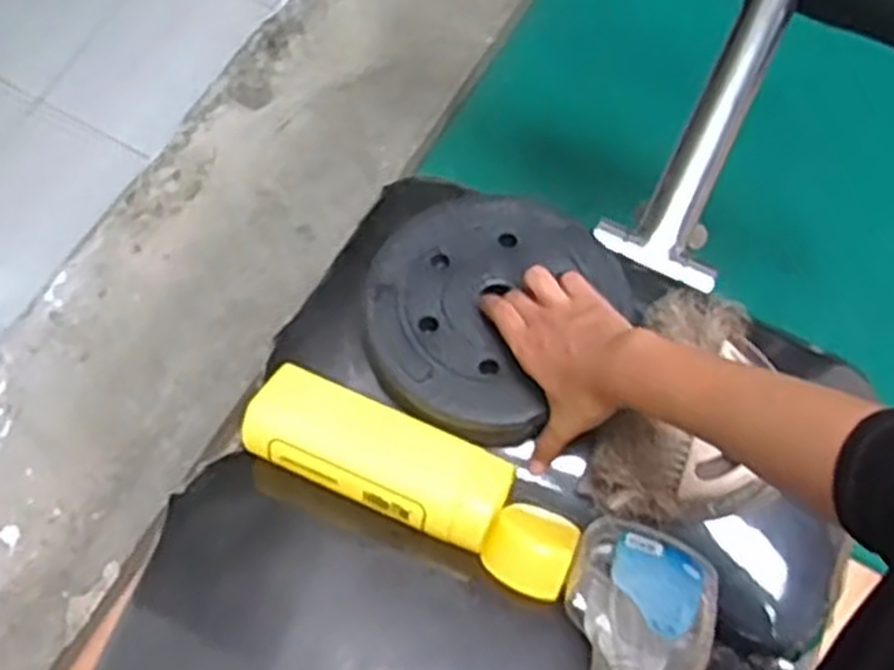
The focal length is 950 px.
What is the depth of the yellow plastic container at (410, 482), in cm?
66.0
